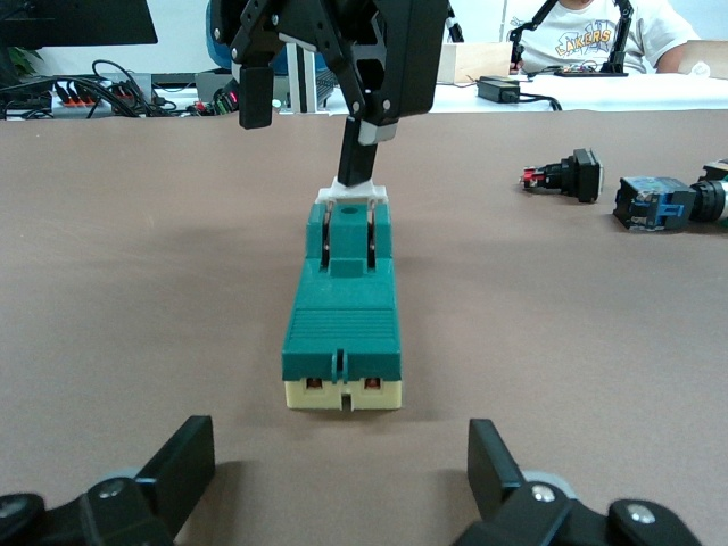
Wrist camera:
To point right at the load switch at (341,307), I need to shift 0.00 m to the right and 0.05 m up.
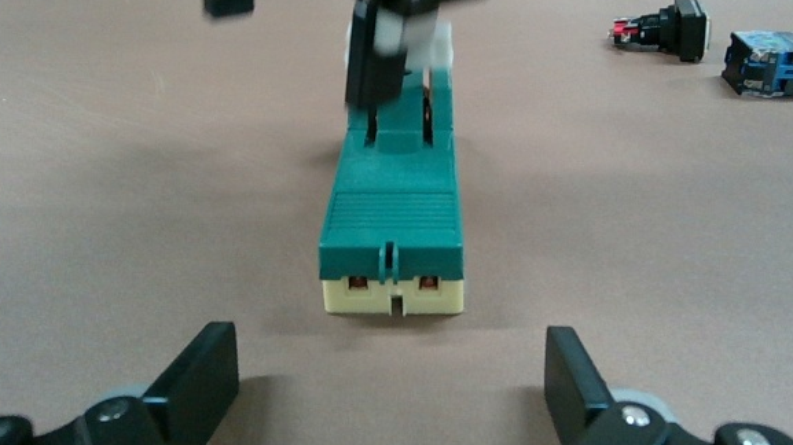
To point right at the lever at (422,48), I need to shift 0.01 m to the right and 0.10 m up.
